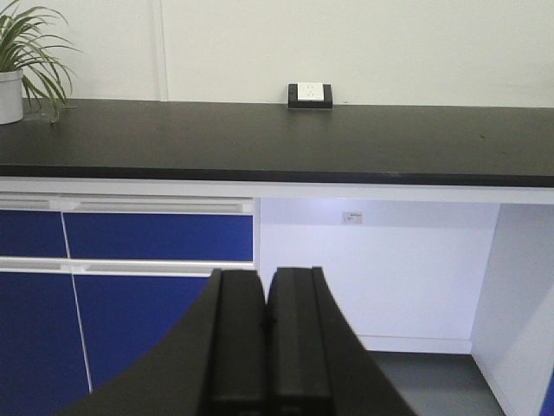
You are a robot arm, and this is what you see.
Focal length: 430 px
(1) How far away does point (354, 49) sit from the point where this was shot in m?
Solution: 1.43
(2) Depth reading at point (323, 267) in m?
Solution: 1.31
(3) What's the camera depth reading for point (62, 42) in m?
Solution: 1.44
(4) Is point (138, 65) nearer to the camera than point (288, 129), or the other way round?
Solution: point (288, 129)
